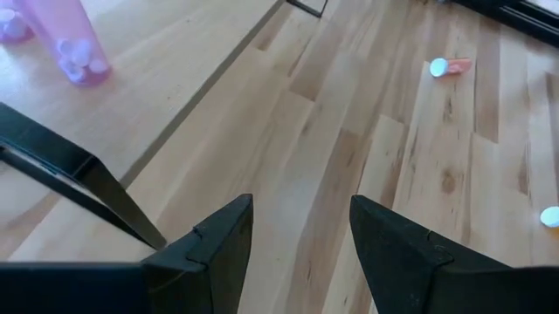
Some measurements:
Query: Looking at the image, how far left or right of the fingertips is the pink bottle at pixel (x=57, y=18)?
Result: 4 inches left
Query: Quick one: in the hand's frame, is the pink bottle at pixel (x=57, y=18) up or down from the tool line, and how far?
Result: 3 inches up
Query: Along the viewing direction, how far away is the pink bottle at pixel (x=57, y=18)?
Result: 5 inches
